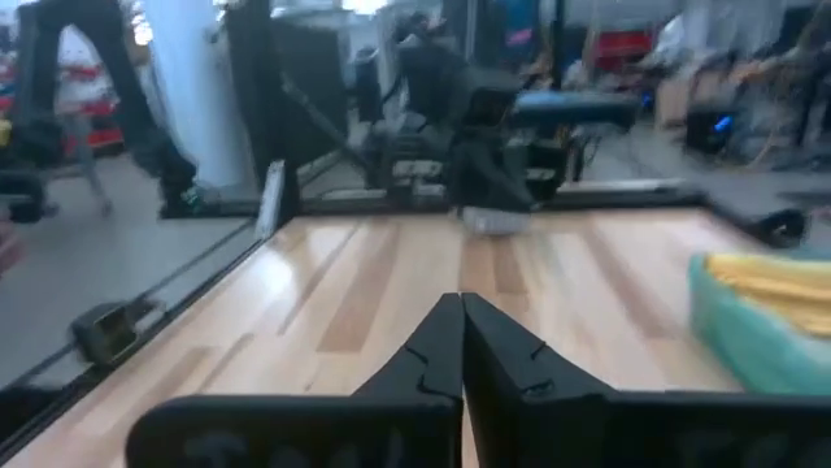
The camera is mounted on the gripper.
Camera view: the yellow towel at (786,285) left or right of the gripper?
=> Right
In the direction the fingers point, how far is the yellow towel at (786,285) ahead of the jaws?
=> 8.7 inches
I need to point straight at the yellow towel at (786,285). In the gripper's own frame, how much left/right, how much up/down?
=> Right 11.9 inches; down 4.2 inches
